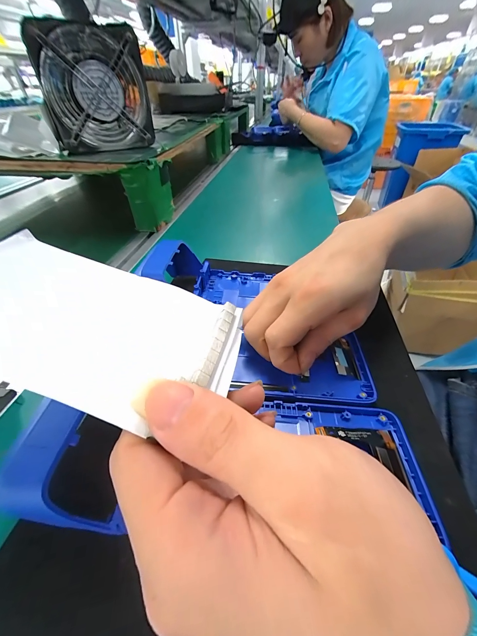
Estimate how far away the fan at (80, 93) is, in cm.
40.7
